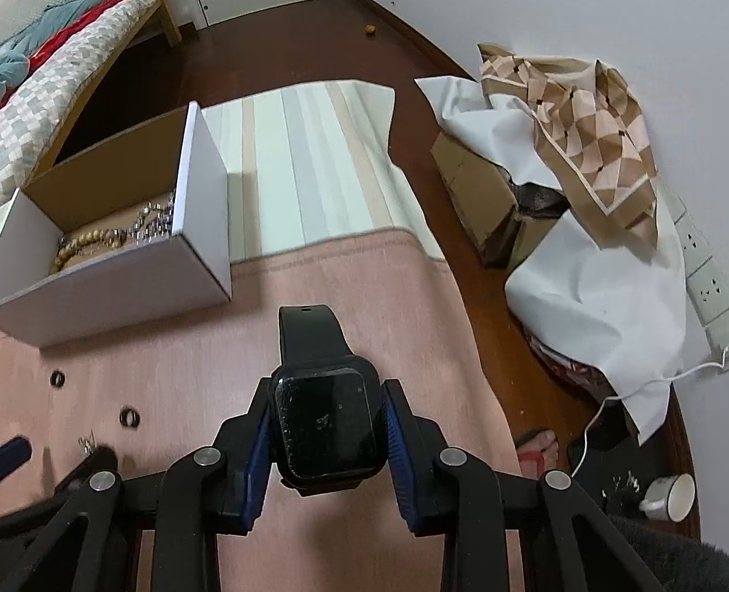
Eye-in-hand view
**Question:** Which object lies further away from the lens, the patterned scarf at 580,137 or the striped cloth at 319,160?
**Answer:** The patterned scarf sits farther back.

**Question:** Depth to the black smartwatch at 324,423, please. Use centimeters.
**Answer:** Around 9.7cm.

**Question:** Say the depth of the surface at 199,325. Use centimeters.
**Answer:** Around 19.7cm.

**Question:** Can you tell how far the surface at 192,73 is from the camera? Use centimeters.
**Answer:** Its depth is about 122.0cm.

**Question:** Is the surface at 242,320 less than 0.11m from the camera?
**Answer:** no

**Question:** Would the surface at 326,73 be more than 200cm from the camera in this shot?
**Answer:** no

